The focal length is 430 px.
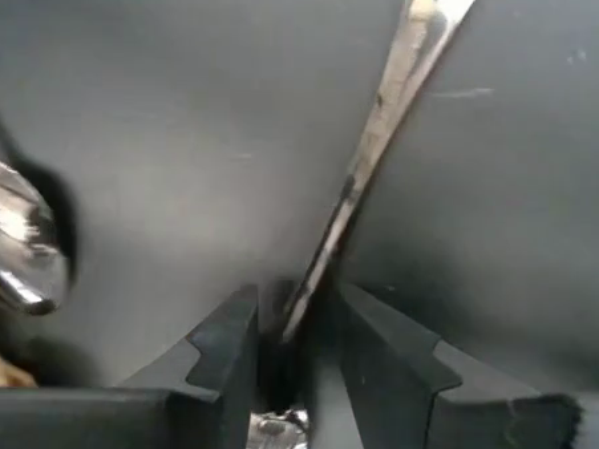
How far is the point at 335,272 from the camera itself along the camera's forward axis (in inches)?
4.66

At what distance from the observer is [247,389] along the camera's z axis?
3.23 inches

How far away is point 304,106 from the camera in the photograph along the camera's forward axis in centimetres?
12.0

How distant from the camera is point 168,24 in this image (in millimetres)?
127

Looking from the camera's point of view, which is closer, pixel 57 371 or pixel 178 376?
pixel 178 376

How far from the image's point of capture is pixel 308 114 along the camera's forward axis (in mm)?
120

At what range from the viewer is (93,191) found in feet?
0.425

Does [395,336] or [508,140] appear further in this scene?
[508,140]

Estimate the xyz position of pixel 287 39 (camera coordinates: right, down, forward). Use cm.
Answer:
(-0.4, -5.2, 12.1)

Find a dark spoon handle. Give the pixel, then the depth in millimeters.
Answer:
[377,129], 117 millimeters

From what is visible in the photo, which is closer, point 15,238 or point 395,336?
point 395,336

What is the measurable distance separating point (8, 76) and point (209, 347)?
128mm

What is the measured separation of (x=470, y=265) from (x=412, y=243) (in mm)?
15

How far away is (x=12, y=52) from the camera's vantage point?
0.443 feet

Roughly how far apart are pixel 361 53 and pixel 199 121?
4.9cm

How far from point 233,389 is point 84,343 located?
0.089 meters

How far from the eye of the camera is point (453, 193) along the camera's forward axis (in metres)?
0.114

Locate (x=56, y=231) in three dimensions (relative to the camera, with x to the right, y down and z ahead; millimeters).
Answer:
(-78, 2, 129)
